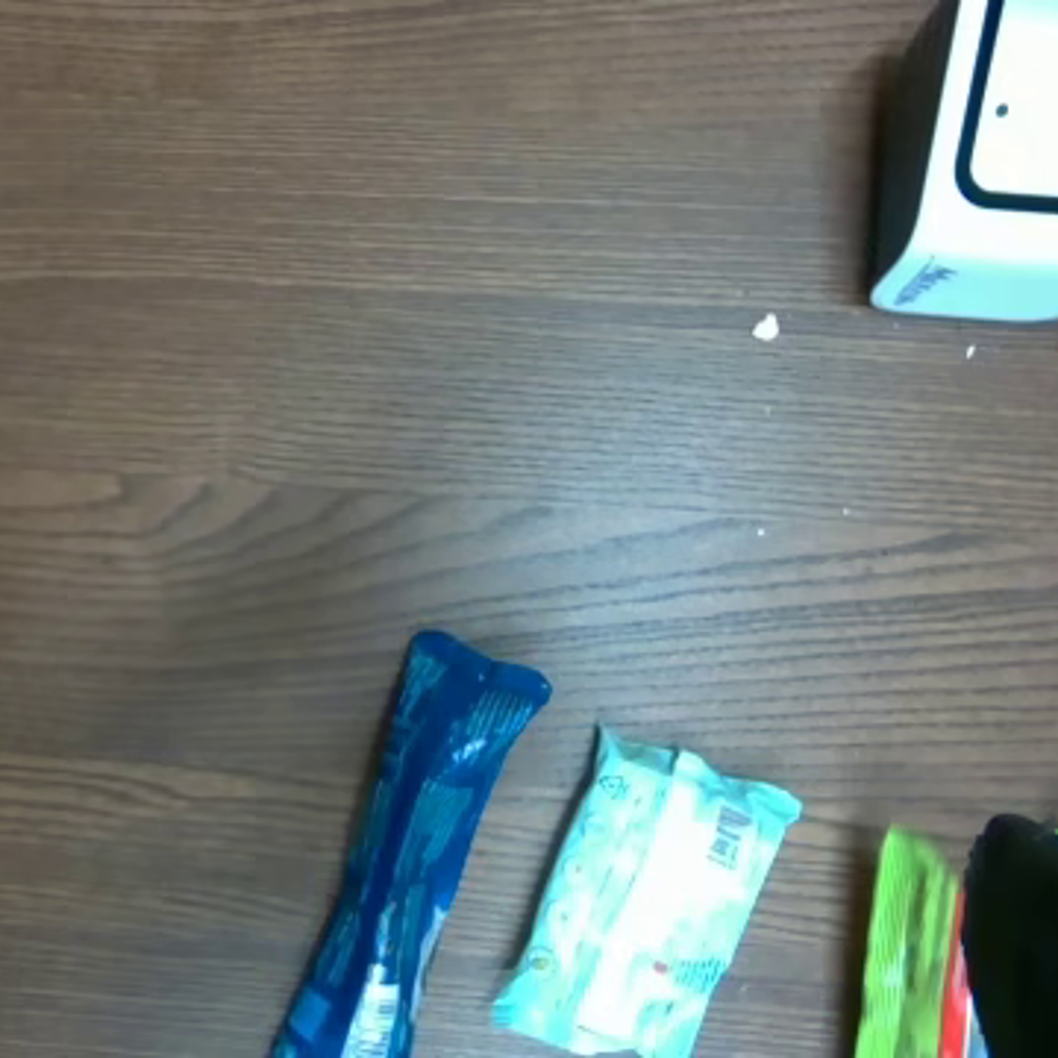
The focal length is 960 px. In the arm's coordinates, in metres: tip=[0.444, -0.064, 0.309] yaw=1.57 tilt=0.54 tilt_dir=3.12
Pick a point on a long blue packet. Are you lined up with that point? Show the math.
Long blue packet: pixel (465, 706)
Going straight down, the gripper lands at: (435, 677)
Offset right in the image ~ 0.012 m
Offset up in the image ~ -0.011 m
Image right, in the arm's axes = (cos(yaw), sin(yaw)) = (cos(1.57), sin(1.57)) = (0.001, 1.000)
Image up, in the arm's axes = (-sin(yaw), cos(yaw)) = (-1.000, 0.001)
Move = offset right * image right + offset up * image up = 0.012 * (0.001, 1.000) + (-0.011) * (-1.000, 0.001) = (0.011, 0.012) m
New position = tip + move = (0.444, -0.064) + (0.011, 0.012) = (0.455, -0.052) m
Distance to move = sqrt(0.011**2 + 0.012**2) = 0.016 m
Lined up (within 0.02 m)? 0.016 < 0.02, so yes
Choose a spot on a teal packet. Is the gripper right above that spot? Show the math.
Teal packet: pixel (674, 836)
Going straight down, the gripper lands at: (435, 677)
Offset right in the image ~ 0.095 m
Offset up in the image ~ -0.060 m
Image right, in the arm's axes = (cos(yaw), sin(yaw)) = (cos(1.57), sin(1.57)) = (0.001, 1.000)
Image up, in the arm's axes = (-sin(yaw), cos(yaw)) = (-1.000, 0.001)
Move = offset right * image right + offset up * image up = 0.095 * (0.001, 1.000) + (-0.060) * (-1.000, 0.001) = (0.060, 0.095) m
New position = tip + move = (0.444, -0.064) + (0.060, 0.095) = (0.504, 0.031) m
Distance to move = sqrt(0.060**2 + 0.095**2) = 0.112 m
Lined up (within 0.02 m)? 0.112 >= 0.02, so no
